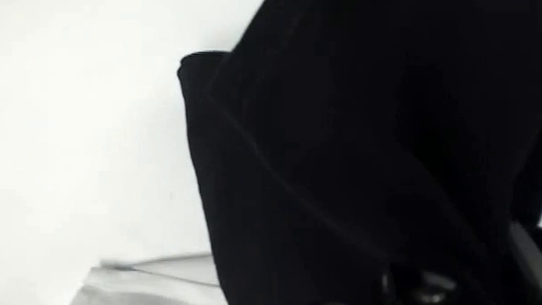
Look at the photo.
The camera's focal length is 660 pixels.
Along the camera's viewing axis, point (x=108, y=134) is 19 in out.
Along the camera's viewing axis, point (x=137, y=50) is 19 in out.
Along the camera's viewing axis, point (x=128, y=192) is 19 in out.
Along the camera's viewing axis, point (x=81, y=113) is 19 in out.
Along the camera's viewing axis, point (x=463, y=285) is 5 in out.
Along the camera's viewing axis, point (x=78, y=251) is 19 in out.
